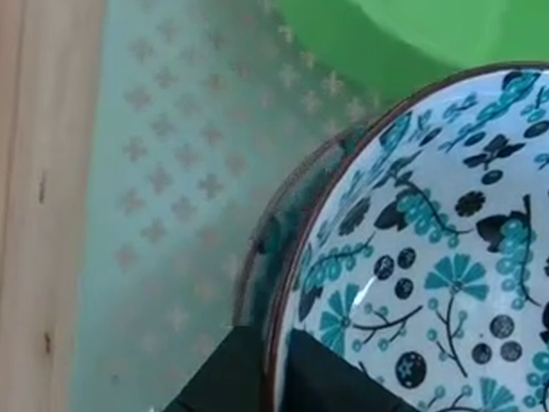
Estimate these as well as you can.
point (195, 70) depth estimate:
185 millimeters
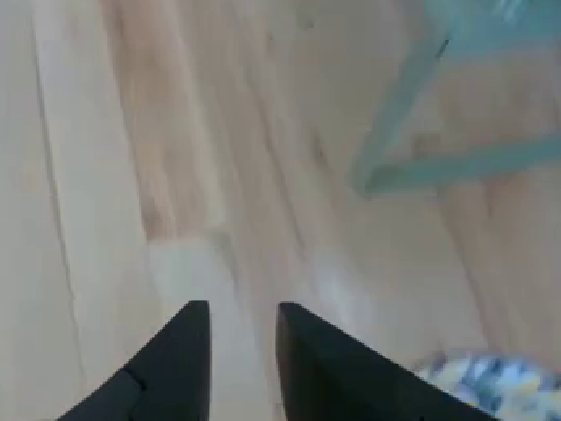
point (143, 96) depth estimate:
303 millimeters
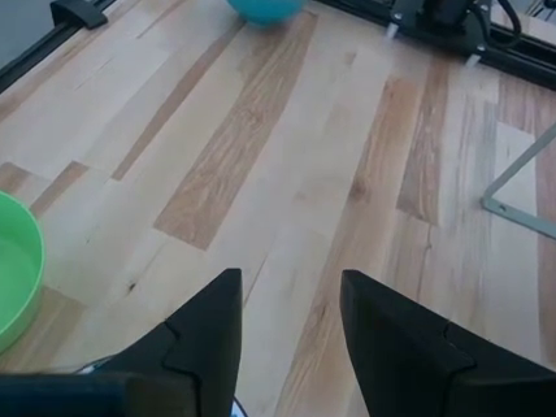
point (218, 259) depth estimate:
316 millimeters
